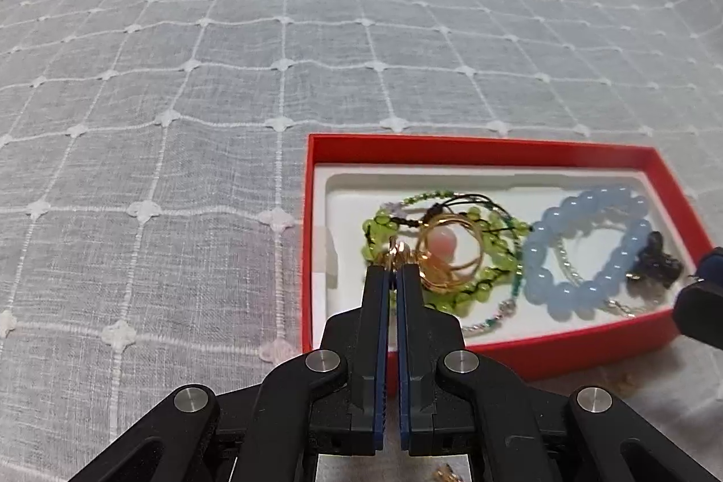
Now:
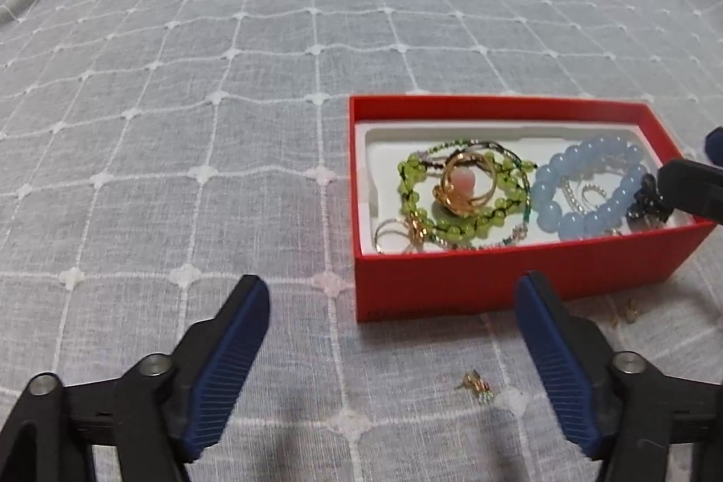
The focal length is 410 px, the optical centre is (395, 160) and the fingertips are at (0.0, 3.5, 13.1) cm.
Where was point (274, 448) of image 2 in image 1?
out of view
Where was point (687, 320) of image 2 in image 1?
[685, 391]
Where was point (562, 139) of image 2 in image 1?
[558, 189]
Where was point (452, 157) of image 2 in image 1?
[431, 213]
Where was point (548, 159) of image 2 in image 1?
[541, 214]
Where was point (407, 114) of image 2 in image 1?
[379, 156]
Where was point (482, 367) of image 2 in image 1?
[455, 460]
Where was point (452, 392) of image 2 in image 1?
out of view
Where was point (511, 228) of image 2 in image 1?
[497, 304]
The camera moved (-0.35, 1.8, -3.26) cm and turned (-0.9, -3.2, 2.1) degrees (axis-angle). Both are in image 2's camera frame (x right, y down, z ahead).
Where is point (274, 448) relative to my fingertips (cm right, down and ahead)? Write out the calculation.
Match in image 1: out of view, so can't triangulate
Estimated depth ≈ 11.8 cm
Right of the camera ≈ -4.4 cm
Down from the camera ≈ 10.5 cm
From the fingertips = (right, down, depth) - fingertips = (-4.4, 10.5, 11.8) - (0.0, 3.5, 13.1) = (-4.4, 7.0, -1.3) cm
Between the fingers? no
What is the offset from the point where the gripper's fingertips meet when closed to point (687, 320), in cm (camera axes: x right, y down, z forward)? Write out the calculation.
Match in image 1: (685, 391)
Lens distortion: too large to triangulate
Estimated depth ≈ 16.2 cm
Right of the camera ≈ 15.3 cm
Down from the camera ≈ 8.4 cm
From the fingertips = (right, down, depth) - fingertips = (15.3, 8.4, 16.2) - (0.0, 3.5, 13.1) = (15.3, 4.9, 3.1) cm
Between the fingers? no
